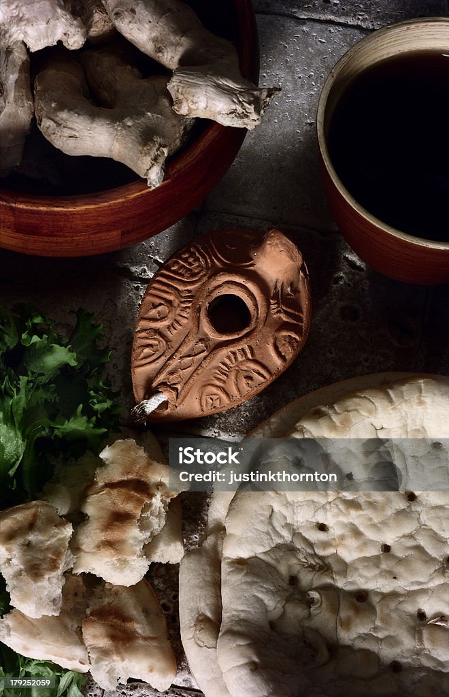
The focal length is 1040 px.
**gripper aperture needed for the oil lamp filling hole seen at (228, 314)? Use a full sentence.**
The real-world width of the oil lamp filling hole seen at (228, 314) is close to 2.2 cm.

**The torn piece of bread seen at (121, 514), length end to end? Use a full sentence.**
Physically, the torn piece of bread seen at (121, 514) is about 6.3 cm in length.

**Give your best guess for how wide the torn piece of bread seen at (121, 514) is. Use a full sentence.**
To fit around the torn piece of bread seen at (121, 514), the fingers should spread 3.9 cm.

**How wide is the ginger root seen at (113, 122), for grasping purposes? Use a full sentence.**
From the image, the width of the ginger root seen at (113, 122) is estimated at 4.2 cm.

